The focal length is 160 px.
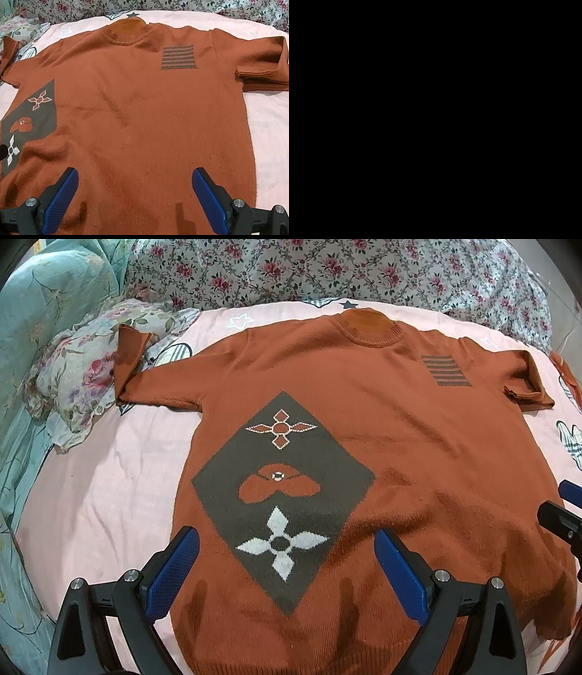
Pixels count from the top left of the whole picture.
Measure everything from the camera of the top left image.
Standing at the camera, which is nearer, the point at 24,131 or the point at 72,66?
the point at 24,131

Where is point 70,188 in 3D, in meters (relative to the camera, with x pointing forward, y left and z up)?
(0.093, 0.050, -0.047)

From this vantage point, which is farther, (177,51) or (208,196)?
(177,51)

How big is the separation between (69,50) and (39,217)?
42.0 centimetres

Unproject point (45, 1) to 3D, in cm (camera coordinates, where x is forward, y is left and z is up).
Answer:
(45.0, 39.6, 49.1)

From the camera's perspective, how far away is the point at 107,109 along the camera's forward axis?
0.832ft

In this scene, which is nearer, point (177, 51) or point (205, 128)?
point (205, 128)

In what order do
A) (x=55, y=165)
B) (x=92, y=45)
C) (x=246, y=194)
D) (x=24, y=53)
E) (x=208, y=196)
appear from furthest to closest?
(x=24, y=53)
(x=92, y=45)
(x=55, y=165)
(x=246, y=194)
(x=208, y=196)

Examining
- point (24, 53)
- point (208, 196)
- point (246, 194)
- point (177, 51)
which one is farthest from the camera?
point (24, 53)

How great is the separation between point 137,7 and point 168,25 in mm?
194

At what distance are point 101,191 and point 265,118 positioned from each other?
239 millimetres

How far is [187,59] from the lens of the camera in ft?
1.016

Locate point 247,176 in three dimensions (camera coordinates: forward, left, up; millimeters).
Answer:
(143, -114, -62)

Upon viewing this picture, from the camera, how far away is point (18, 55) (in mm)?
456

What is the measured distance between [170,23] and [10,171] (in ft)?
1.683

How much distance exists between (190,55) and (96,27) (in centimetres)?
31.8

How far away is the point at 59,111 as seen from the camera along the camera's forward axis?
0.260m

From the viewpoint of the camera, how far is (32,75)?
0.342 m

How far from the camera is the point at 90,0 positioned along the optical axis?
45.0cm

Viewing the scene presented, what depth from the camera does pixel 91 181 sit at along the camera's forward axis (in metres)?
0.153

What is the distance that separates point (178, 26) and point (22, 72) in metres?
0.466

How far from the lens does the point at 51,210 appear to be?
0.205ft

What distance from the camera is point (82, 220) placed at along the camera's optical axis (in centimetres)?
13.7
